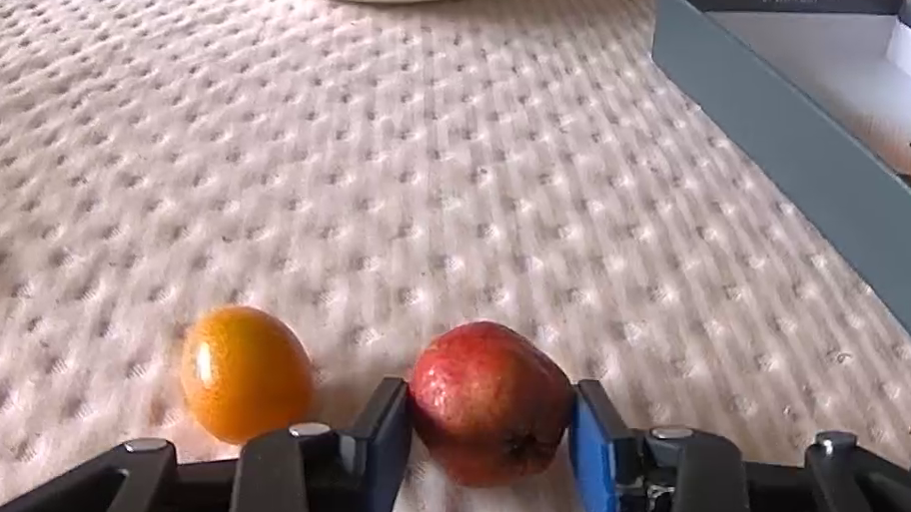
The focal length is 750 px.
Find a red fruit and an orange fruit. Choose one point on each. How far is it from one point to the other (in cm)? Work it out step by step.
Red fruit: pixel (490, 401), depth ≈ 14.1 cm
Orange fruit: pixel (246, 370), depth ≈ 15.9 cm
Gap in the image plane ≈ 5.5 cm
Depth gap = 15.9 − 14.1 = 1.8 cm
Total distance = √(gap in the image plane² + depth gap²) = √(5.5² + 1.8²) = 5.8 cm
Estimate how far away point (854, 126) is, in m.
0.319
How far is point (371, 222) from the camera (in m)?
0.244
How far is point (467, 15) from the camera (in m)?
0.394
